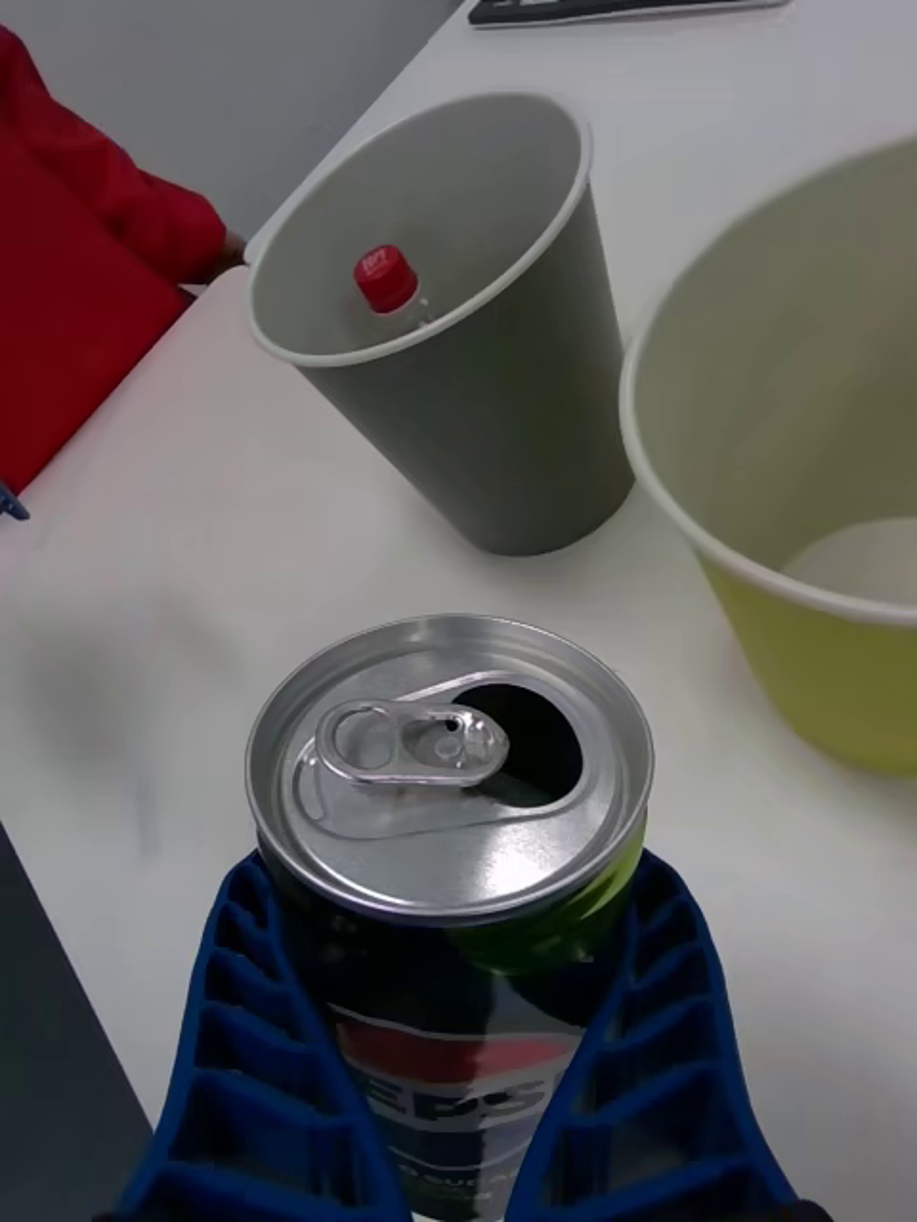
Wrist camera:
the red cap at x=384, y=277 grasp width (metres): 0.03
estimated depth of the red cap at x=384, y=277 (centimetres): 42
